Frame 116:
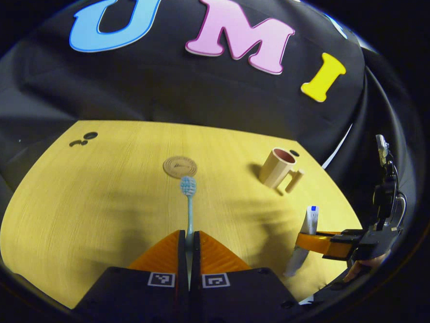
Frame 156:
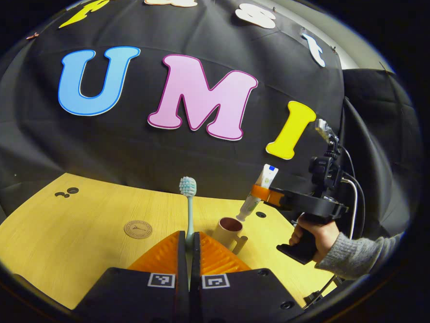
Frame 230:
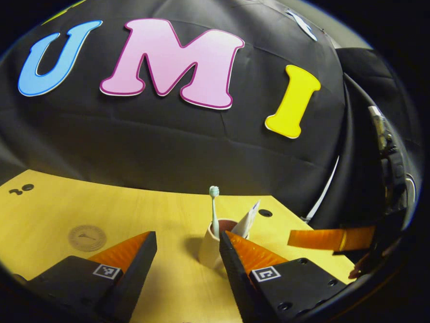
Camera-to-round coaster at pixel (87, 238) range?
20.7 centimetres from the camera.

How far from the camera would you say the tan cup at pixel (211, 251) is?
24.1 centimetres, roughly.

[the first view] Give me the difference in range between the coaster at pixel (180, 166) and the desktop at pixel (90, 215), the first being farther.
Estimated 20.4 centimetres.

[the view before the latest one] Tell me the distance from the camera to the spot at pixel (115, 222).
It's roughly 39.1 centimetres from the lens.

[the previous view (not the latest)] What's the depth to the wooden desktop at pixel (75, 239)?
About 24.1 centimetres from the camera.

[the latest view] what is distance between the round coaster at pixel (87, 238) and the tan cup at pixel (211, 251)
They're about 27.0 centimetres apart.

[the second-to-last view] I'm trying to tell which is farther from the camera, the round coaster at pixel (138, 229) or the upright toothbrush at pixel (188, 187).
That would be the round coaster.

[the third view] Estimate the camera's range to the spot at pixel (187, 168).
Roughly 48.4 centimetres.

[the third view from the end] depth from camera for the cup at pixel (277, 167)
I'd say 39.2 centimetres.

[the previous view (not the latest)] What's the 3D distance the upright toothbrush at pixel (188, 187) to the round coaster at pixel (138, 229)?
About 39.3 centimetres apart.

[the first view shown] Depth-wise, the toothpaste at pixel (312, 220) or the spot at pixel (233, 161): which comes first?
The toothpaste at pixel (312, 220) is nearer.

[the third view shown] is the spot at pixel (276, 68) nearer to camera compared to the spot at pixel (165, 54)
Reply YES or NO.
NO

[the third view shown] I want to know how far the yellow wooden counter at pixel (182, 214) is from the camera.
The depth is 41.4 centimetres.

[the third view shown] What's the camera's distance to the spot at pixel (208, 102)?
Somewhere near 39.6 centimetres.

